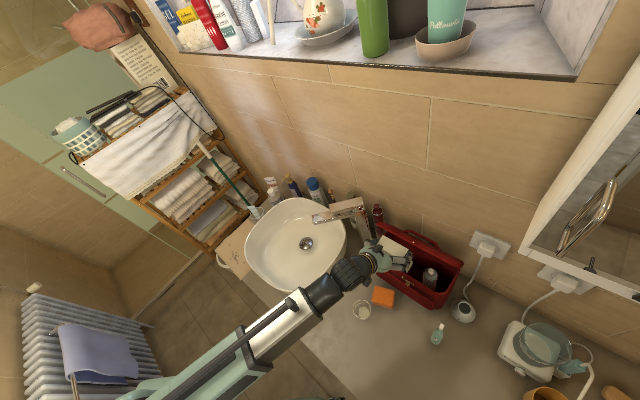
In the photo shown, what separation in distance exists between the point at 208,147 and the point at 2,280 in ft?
4.233

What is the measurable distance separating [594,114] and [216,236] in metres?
1.840

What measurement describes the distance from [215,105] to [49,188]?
1590mm

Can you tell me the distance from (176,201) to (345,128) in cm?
122.8

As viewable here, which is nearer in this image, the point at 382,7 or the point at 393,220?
the point at 382,7

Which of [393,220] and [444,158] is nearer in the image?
[444,158]

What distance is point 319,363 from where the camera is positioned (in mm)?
1447

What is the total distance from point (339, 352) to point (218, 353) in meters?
0.479

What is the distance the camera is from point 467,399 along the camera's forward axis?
0.674m

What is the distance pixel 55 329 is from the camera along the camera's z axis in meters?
1.122

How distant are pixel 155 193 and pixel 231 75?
0.830m

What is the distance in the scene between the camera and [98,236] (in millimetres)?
2112

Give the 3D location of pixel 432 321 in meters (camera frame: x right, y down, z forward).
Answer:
(0.375, 0.405, 0.808)

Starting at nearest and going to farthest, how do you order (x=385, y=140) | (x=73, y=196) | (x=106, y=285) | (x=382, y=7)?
(x=382, y=7)
(x=385, y=140)
(x=73, y=196)
(x=106, y=285)

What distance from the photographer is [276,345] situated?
485mm

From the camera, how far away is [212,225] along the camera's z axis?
1.690 metres

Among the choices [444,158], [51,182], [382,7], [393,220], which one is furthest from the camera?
[51,182]

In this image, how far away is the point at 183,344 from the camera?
5.746ft

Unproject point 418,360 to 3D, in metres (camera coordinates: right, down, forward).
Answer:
(0.307, 0.500, 0.755)

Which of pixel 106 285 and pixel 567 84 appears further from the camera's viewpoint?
pixel 106 285

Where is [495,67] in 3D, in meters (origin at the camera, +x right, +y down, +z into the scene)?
(0.272, -0.206, 0.376)

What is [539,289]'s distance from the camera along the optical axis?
2.176 feet

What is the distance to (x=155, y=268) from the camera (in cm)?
213.0
